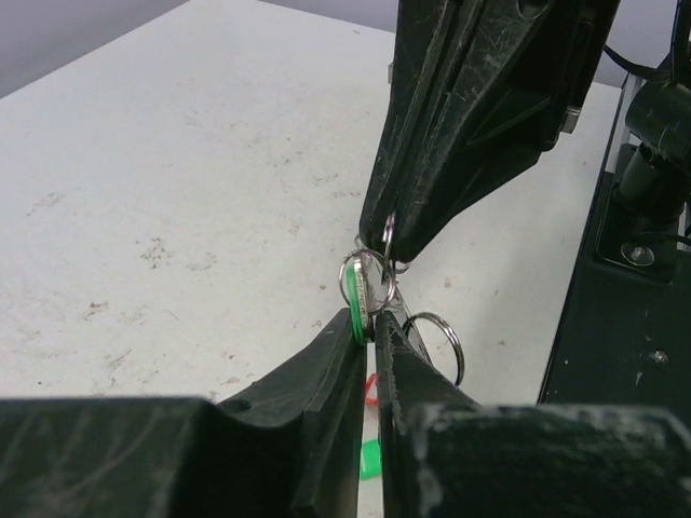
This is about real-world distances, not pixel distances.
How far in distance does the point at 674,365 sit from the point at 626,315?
2.04 inches

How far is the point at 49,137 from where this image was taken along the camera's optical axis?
0.56 metres

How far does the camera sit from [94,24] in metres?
0.73

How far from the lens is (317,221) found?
460mm

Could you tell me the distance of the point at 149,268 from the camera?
1.407 feet

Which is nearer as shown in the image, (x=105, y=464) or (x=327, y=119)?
(x=105, y=464)

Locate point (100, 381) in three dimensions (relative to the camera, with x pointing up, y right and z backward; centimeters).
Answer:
(-9.1, -18.0, -35.8)

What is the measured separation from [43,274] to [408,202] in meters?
0.41

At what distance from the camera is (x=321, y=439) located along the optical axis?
0.08m

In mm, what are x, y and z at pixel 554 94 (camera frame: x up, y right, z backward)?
(56, 72, -155)

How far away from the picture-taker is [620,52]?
2.083 ft

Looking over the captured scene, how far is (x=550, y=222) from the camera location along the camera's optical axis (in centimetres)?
45.2

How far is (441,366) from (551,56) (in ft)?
0.84

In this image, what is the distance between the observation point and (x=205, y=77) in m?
0.64

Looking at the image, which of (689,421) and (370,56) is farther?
(370,56)

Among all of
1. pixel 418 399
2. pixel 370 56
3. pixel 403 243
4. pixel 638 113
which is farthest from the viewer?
pixel 370 56

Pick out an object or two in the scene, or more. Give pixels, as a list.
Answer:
- green-tagged key (353,294)
- red tag (369,386)

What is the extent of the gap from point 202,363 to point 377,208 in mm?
271
